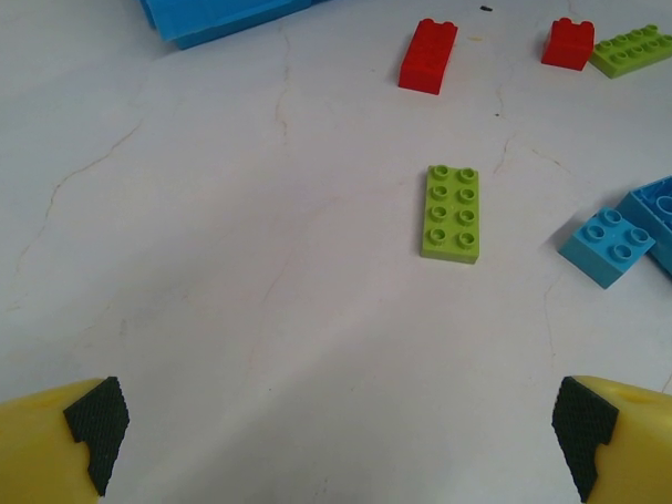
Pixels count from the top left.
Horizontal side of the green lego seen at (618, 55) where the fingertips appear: left
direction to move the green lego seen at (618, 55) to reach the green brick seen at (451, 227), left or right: left
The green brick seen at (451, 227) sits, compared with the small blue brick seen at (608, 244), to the left in the photo.
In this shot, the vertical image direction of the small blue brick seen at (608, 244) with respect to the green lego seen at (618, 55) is down.
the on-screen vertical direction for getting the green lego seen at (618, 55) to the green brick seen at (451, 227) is down
